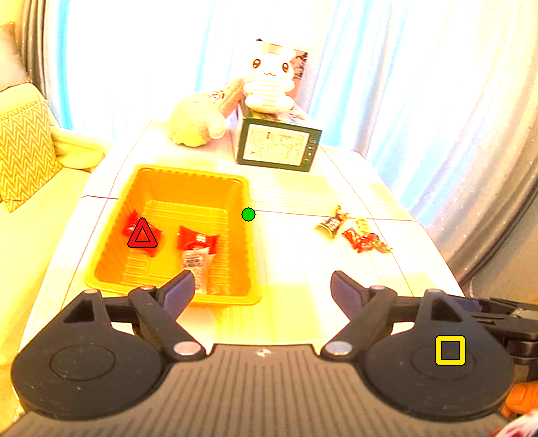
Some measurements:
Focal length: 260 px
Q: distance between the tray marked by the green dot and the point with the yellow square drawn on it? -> The vector from the tray marked by the green dot to the point with the yellow square drawn on it has a length of 369 mm.
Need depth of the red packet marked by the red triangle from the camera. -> The red packet marked by the red triangle lies at roughly 354 mm from the camera.
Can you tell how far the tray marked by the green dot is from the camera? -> The tray marked by the green dot lies at roughly 408 mm from the camera.
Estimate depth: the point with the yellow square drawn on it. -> From the lens, the point with the yellow square drawn on it is about 50 mm away.
